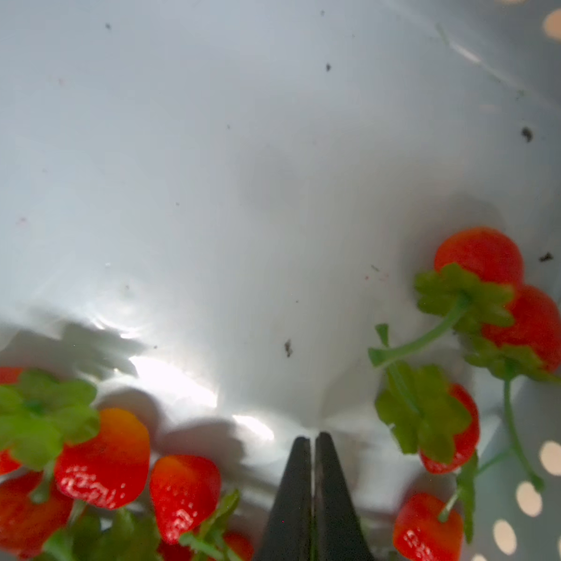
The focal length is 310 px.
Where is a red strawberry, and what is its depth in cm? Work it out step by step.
Location: (426, 538)
Edges: (393, 527), (462, 527)
Apparent size = 462 − 393 = 69 px
True size ≈ 2.4 cm
Depth = focal length × true size / apparent size = 310 × 2.4 / 69 = 10.8 cm
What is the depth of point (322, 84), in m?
0.09
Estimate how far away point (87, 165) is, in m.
0.08
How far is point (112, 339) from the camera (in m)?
0.09
